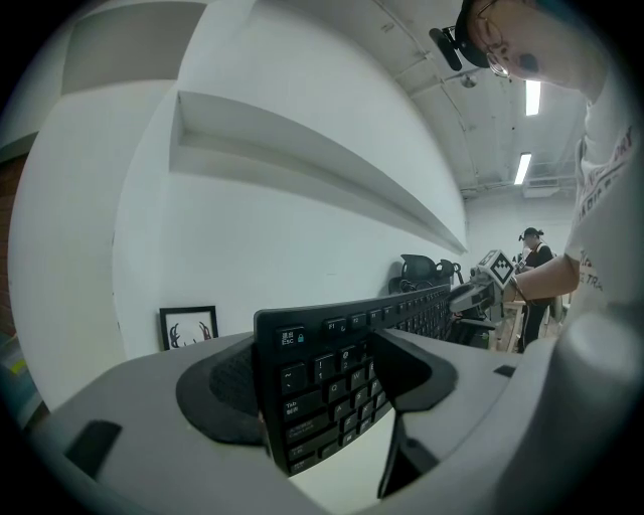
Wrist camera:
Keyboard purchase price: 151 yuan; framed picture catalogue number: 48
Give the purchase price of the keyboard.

151 yuan

What is the depth separation between the spot at pixel (391, 337) and the spot at pixel (347, 250), the farther of the two?

Roughly 58.6 cm.

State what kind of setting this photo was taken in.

an indoor room with white walls

what is distance of the keyboard at (331, 387) to the camera

Roughly 9.4 cm.

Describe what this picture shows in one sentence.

A fisheye view from a gripper shows a black keyboard between its fingers in a white-walled room, with a person wearing glasses and a cap leaning in at the upper right and another person in the background.

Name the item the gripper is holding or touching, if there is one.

a black keyboard

